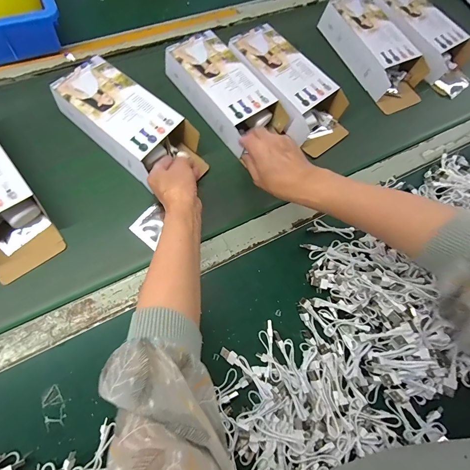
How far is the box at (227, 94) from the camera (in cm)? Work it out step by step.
Opposite edges: (196, 34), (280, 132)
True size ≈ 22.5 cm
Size in pixels = √((280 - 196)² + (132 - 34)²) = 129 px
Focal length ≈ 290 px
Distance from the camera = focal length · true size / size in pixels = 290 · 22.5 / 129 = 50.6 cm
